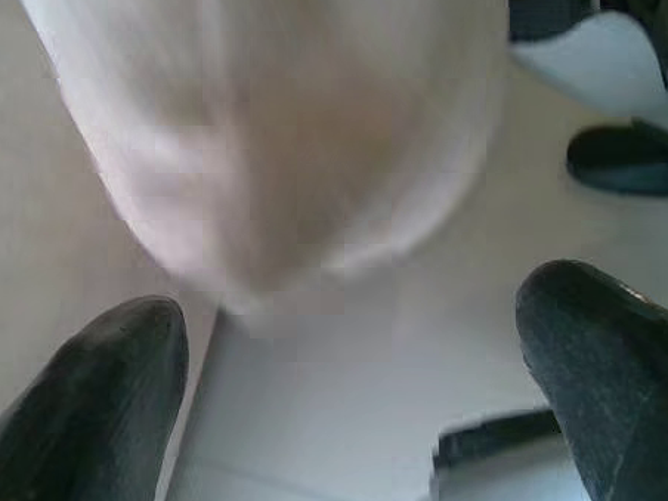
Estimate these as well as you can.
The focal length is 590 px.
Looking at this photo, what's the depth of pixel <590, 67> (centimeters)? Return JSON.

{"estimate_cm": 41.6}

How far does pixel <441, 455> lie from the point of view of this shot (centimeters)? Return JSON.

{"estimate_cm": 28.9}

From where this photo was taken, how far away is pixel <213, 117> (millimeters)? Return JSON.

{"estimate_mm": 88}

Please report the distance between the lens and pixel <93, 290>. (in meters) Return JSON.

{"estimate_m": 0.314}

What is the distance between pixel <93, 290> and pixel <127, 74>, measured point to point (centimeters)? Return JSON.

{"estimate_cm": 25.0}

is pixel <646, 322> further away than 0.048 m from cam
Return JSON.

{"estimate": true}

